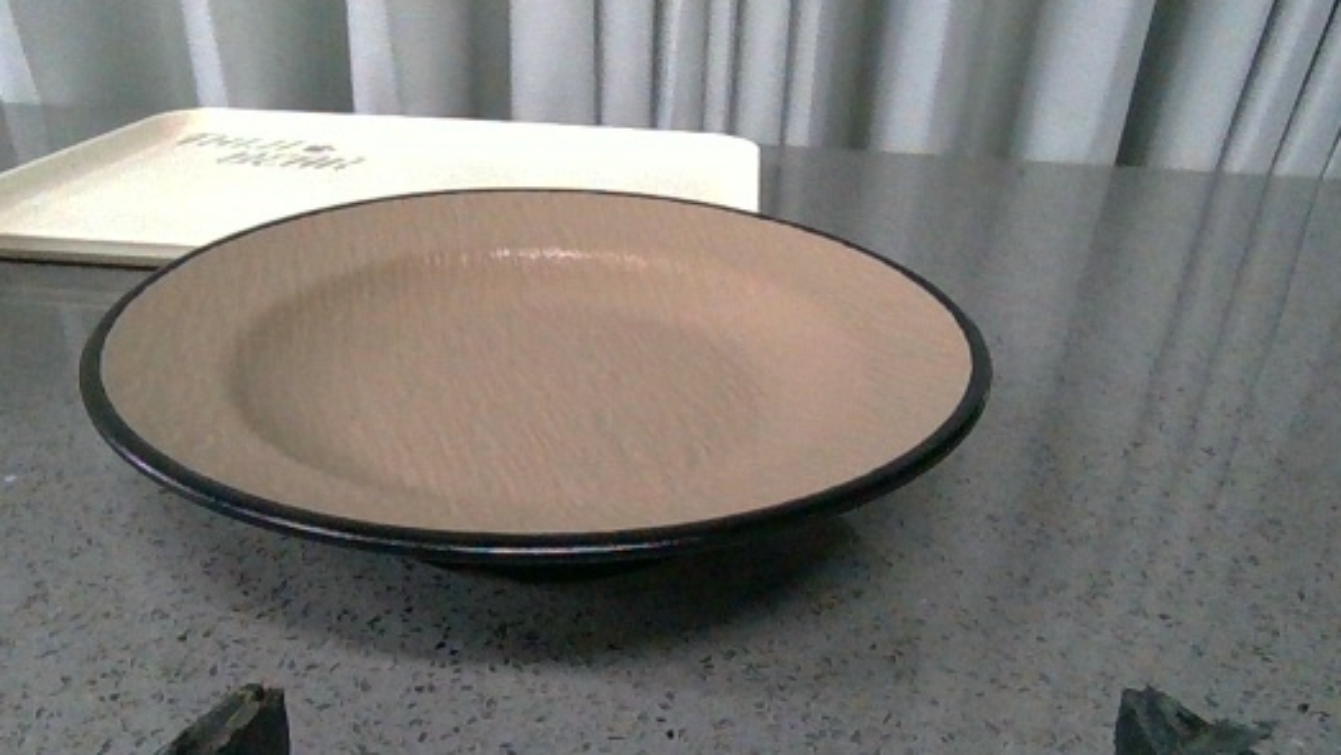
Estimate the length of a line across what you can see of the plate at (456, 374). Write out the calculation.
Actual size ≈ 20.4 cm
Edge pixels: (83, 377), (989, 377)
Size in pixels = 989 − 83 = 906 px
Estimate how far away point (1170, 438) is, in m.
0.32
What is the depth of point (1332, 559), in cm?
26.2
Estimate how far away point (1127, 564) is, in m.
0.26
